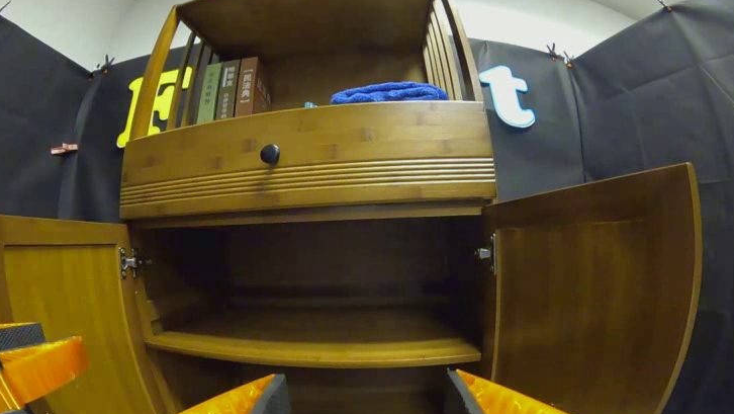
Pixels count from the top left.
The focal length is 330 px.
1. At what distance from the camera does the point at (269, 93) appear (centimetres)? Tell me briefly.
The depth of the point at (269, 93) is 75.5 cm.
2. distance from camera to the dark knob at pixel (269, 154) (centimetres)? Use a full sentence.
The dark knob at pixel (269, 154) has a depth from the camera of 38.0 cm.
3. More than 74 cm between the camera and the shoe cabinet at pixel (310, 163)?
no
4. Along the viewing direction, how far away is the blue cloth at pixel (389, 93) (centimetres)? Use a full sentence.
The distance from the camera to the blue cloth at pixel (389, 93) is 49.3 cm.
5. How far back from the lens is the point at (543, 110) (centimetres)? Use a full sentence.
The z-distance from the camera to the point at (543, 110) is 98.9 cm.
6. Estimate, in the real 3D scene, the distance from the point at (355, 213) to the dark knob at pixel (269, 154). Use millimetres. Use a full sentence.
Measured in 3D, the distance from the point at (355, 213) to the dark knob at pixel (269, 154) is 134 mm.
